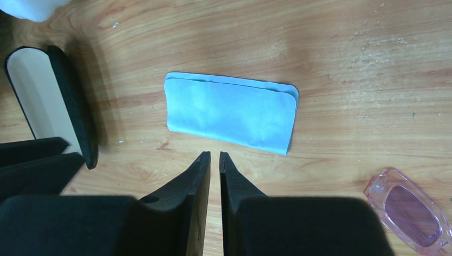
Input: lateral offset of the light blue cloth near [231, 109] from the gripper fingers (millimetres)? No need to be exact. Reply in plain English.
Output: The side-to-side move that centers the gripper on the light blue cloth is 13 mm right.
Input: In the direction the gripper is pointing, how far off is the light blue cloth (millimetres)? No need to be exact. Reply in plain English.
Output: Projected onto the approach axis, the distance from the fingertips to the light blue cloth comes to 82 mm.
